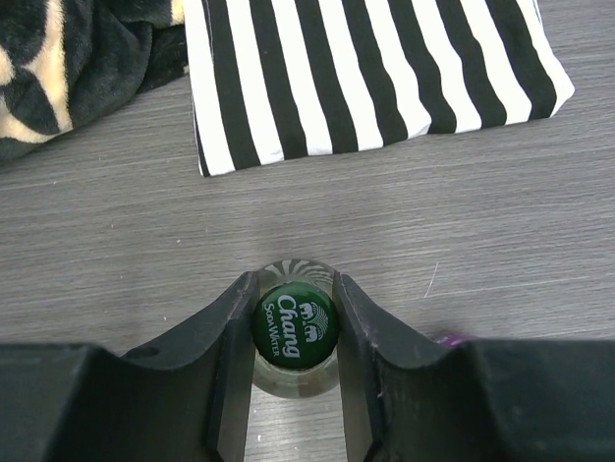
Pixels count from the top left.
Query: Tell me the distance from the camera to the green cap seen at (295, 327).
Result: 0.115 meters
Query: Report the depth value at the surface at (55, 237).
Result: 0.290 meters
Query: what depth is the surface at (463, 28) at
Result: 0.309 meters
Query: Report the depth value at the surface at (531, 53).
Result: 0.296 meters
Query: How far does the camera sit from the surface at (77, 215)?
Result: 0.293 meters
